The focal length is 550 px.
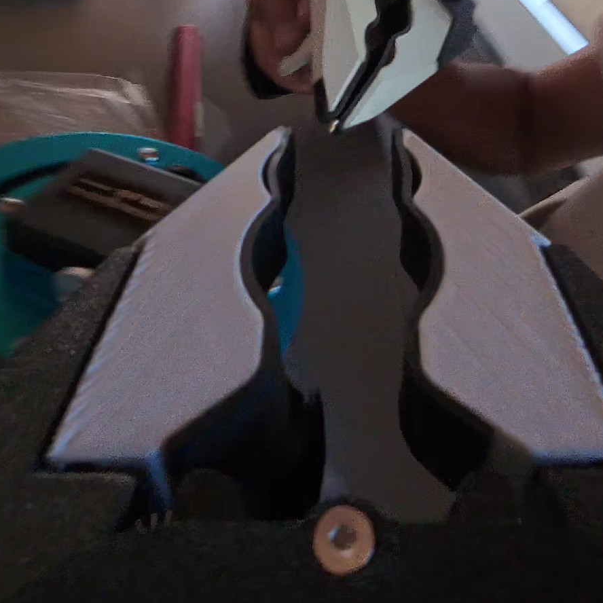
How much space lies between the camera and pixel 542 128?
41.8 cm

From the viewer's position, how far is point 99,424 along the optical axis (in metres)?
0.073

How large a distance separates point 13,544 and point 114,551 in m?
0.013

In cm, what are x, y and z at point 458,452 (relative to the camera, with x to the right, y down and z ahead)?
(2.1, 1.9, 7.5)

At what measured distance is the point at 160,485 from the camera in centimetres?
7.0

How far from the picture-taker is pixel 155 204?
15.9 centimetres

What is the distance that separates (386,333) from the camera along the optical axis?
28.6cm

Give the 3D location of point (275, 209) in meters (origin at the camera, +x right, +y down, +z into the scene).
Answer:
(-0.005, -0.018, 0.103)

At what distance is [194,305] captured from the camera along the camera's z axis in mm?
86

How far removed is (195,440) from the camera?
2.79 inches

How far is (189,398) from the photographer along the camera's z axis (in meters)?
0.074
